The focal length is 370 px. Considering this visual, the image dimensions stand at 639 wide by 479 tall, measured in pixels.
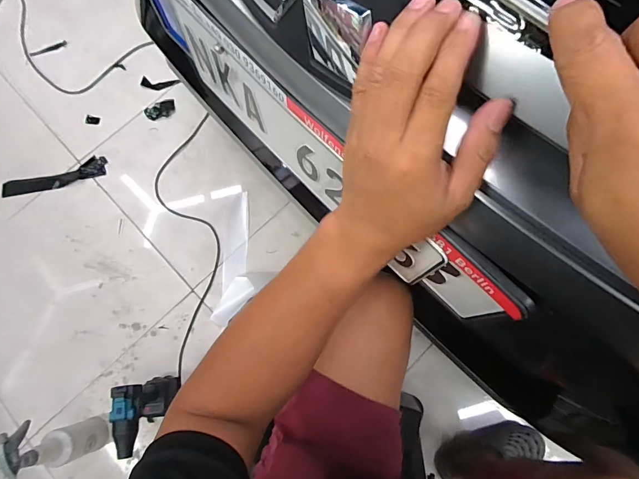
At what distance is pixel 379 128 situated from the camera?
21.8 centimetres

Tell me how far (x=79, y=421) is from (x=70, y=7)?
1.415m

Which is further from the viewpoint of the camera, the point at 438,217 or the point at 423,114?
the point at 438,217

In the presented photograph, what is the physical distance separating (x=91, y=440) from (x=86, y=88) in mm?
1136

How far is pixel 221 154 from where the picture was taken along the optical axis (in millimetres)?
1231

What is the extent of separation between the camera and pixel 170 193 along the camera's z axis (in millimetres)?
1197

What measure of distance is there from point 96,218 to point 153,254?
244mm

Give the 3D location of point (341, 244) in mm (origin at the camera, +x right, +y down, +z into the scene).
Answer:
(16, 4, 278)

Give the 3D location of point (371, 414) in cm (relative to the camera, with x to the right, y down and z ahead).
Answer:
(6.6, 22.4, 47.4)

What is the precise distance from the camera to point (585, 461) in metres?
0.573

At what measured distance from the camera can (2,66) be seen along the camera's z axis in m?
1.298

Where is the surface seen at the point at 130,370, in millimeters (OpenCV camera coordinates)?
(-550, 383, 1062)

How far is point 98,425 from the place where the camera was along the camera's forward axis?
3.323 ft

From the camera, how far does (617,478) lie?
0.556 meters

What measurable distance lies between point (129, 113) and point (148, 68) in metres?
0.196

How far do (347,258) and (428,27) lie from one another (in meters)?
0.150

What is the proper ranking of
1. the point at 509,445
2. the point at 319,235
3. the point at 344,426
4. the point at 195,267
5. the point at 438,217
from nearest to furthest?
the point at 438,217 < the point at 319,235 < the point at 344,426 < the point at 509,445 < the point at 195,267

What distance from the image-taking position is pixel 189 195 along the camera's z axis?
3.899 feet

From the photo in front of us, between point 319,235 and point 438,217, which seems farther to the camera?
point 319,235

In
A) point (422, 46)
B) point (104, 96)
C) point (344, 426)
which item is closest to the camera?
point (422, 46)

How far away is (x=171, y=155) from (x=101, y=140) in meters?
0.247

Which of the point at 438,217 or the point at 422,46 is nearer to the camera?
the point at 422,46

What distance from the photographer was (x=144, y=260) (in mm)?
1151
